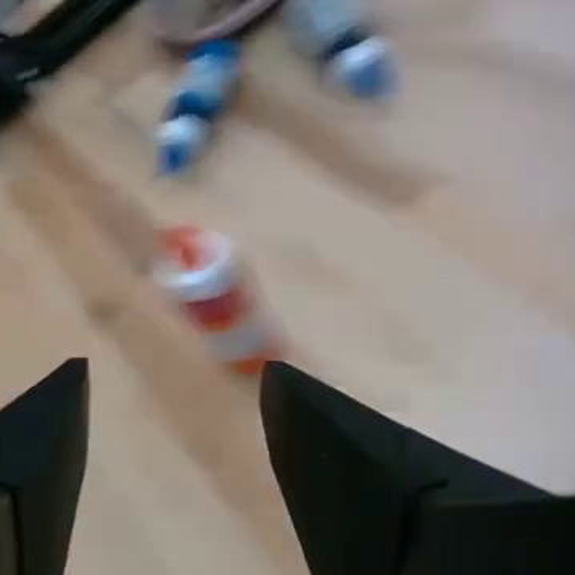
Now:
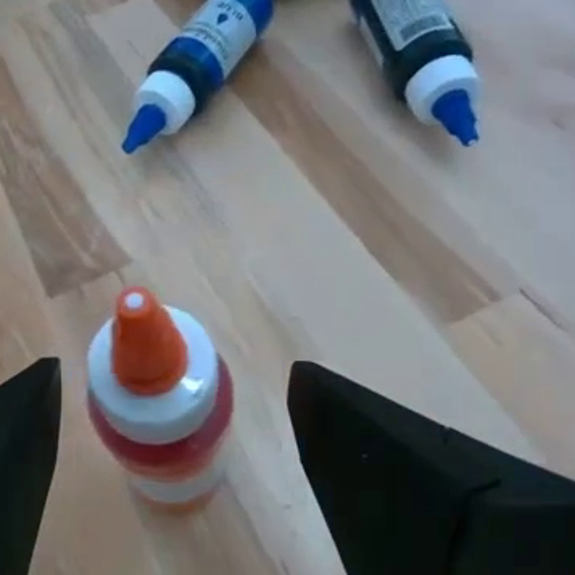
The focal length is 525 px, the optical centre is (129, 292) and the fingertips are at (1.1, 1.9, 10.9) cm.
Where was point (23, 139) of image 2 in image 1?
[101, 191]
